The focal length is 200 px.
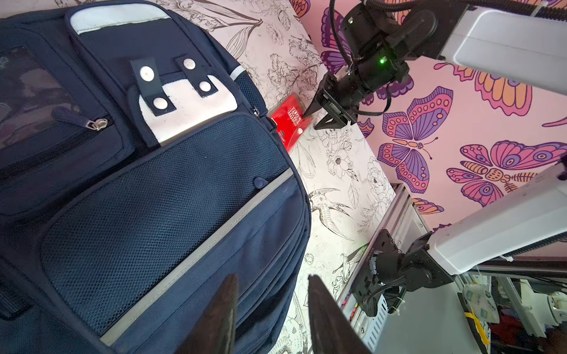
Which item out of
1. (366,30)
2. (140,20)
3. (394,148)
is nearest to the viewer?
(140,20)

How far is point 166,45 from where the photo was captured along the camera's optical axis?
0.839 feet

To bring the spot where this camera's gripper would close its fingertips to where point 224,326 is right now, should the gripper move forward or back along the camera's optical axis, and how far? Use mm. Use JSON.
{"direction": "back", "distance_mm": 24}

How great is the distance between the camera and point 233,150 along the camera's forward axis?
0.242 meters

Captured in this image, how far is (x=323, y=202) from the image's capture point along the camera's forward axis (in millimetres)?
446

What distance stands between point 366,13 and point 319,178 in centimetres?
29.2

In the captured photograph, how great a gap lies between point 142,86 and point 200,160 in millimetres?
97

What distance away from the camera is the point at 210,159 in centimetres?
22.6

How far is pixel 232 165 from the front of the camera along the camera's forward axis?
0.237 m

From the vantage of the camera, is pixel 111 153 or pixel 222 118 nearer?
pixel 111 153

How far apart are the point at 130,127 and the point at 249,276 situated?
0.193 metres

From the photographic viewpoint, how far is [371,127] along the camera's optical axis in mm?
647

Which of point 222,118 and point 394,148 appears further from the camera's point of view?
point 394,148

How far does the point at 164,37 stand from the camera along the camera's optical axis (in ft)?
0.851

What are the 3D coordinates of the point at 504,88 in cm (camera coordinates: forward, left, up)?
(42.6, -49.9, 17.0)

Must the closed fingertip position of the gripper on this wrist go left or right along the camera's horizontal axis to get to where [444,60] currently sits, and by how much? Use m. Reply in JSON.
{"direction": "right", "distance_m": 0.228}

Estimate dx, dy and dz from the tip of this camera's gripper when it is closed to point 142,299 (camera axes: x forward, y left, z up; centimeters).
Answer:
(7.2, 10.8, -4.8)

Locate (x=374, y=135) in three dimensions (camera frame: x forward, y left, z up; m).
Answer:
(0.652, -0.335, 0.115)

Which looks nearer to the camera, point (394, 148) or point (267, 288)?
point (267, 288)

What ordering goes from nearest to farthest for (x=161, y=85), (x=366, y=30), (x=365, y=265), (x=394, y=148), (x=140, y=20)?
(x=161, y=85) < (x=140, y=20) < (x=366, y=30) < (x=365, y=265) < (x=394, y=148)

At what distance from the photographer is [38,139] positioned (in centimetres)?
18.1

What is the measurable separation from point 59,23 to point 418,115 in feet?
2.355

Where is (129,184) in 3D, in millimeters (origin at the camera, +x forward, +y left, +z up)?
(184, 132, -10)

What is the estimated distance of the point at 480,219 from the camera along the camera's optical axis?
294mm

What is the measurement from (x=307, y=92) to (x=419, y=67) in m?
0.289

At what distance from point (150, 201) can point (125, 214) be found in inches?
0.85

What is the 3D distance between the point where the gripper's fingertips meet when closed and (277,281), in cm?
16.6
